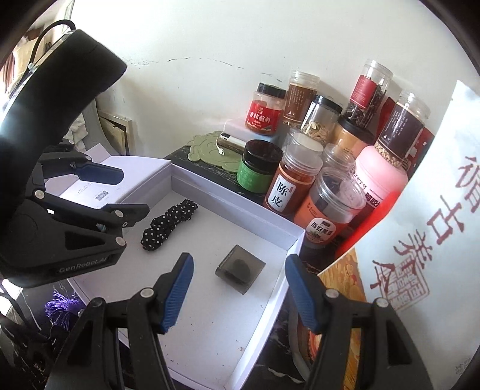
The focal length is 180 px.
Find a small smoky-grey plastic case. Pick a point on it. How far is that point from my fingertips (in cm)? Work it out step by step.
Where the fingertips would meet: at (240, 258), depth ≈ 12.9 cm
Small smoky-grey plastic case: at (240, 267), depth ≈ 20.9 cm
Forward = object depth - fingertip depth = 20.9 - 12.9 = 8.0 cm
Right of the fingertips ≈ 0.1 cm
Down from the fingertips ≈ 3.4 cm
Total distance = √(forward² + right² + down²) = √(8.0² + 0.1² + 3.4²) = 8.7 cm
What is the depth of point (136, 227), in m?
0.24
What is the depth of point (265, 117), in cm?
34.5
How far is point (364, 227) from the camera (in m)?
0.23
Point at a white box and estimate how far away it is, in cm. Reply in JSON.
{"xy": [214, 346], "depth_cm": 16.5}
